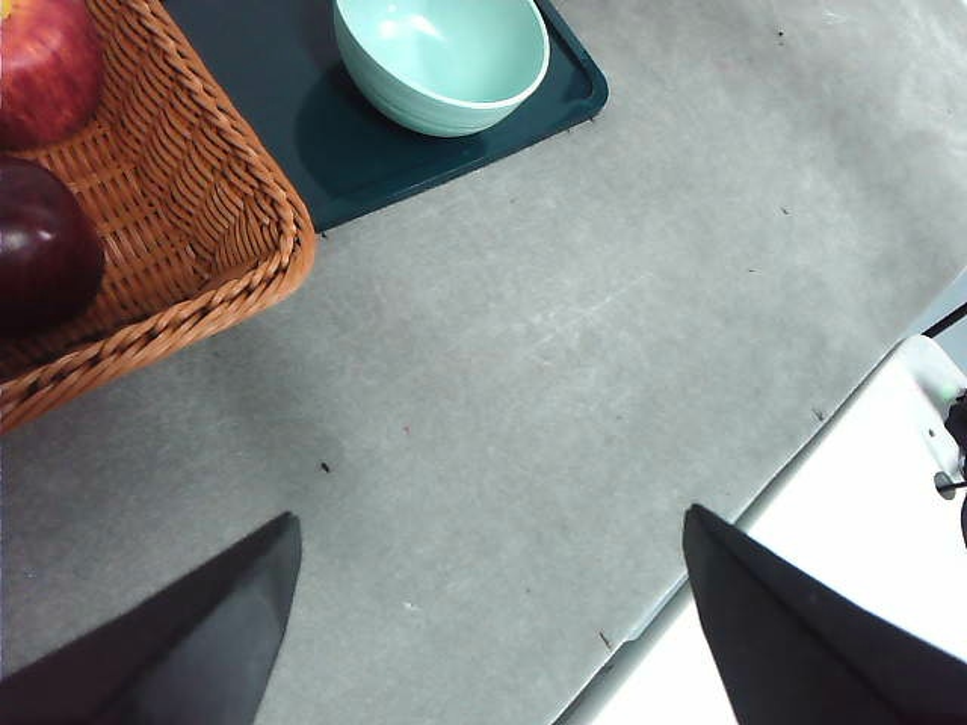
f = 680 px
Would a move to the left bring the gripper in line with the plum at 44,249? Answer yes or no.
Yes
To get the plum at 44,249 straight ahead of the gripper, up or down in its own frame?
Up
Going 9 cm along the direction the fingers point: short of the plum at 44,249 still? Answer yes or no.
Yes
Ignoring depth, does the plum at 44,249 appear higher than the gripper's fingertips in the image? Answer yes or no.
Yes
